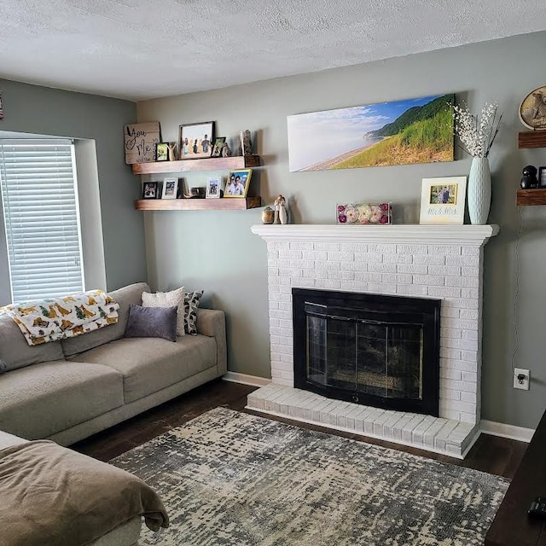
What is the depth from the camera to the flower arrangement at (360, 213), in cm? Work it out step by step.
Edges: (336, 213), (391, 213)
True size parallel to the image plane ≈ 36.4 cm
Size in pixels = 391 - 336 = 55 px
Focal length ≈ 550 px
Distance from the camera = focal length · true size / size in pixels = 550 · 36.4 / 55 = 364.0 cm
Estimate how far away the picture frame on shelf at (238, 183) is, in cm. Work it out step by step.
Edges: (238, 169), (238, 198)
True size parallel to the image plane ≈ 21.8 cm
Size in pixels = 198 - 169 = 29 px
Distance from the camera = focal length · true size / size in pixels = 550 · 21.8 / 29 = 413.4 cm
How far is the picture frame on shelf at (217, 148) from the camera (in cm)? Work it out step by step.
Edges: (220, 137), (216, 157)
True size parallel to the image plane ≈ 16.0 cm
Size in pixels = √((220 - 216)² + (157 - 137)²) = 20 px
Distance from the camera = focal length · true size / size in pixels = 550 · 16.0 / 20 = 440.0 cm
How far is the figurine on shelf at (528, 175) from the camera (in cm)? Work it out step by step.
Edges: (528, 165), (528, 189)
True size parallel to the image plane ≈ 13.4 cm
Size in pixels = 189 - 165 = 24 px
Distance from the camera = focal length · true size / size in pixels = 550 · 13.4 / 24 = 307.1 cm
